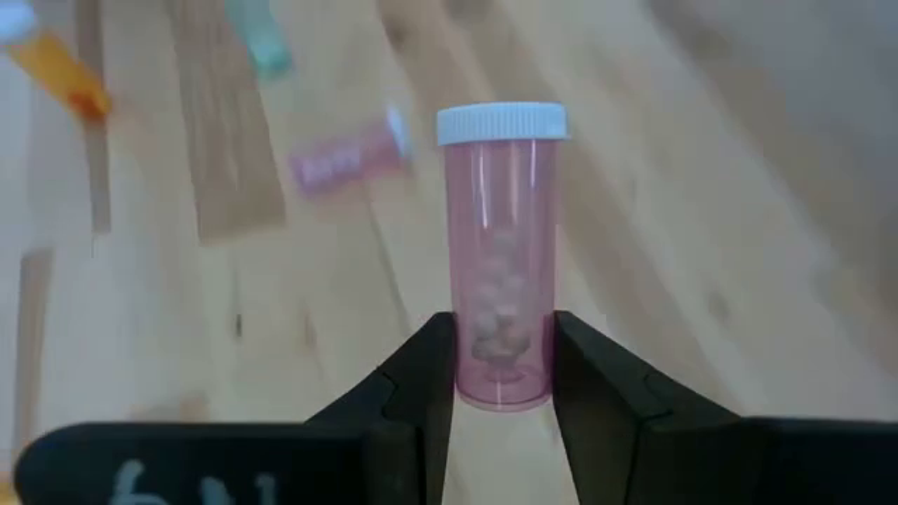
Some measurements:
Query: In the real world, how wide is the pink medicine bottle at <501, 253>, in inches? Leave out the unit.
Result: 0.9
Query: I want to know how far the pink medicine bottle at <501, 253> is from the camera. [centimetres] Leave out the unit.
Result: 9.2
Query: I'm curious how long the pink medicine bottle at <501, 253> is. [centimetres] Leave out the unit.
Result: 6.2
